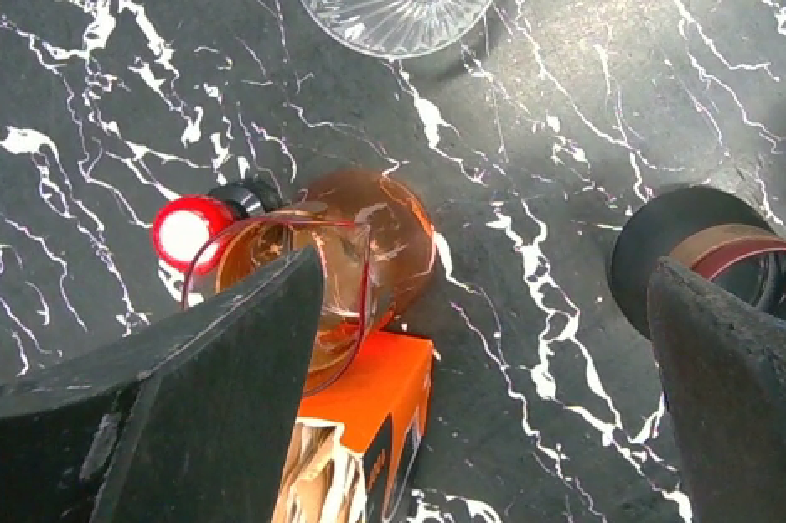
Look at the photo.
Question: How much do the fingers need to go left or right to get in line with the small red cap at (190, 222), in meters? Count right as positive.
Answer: -0.136

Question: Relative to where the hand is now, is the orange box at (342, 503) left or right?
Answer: left

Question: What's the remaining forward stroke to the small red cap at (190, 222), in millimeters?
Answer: 99

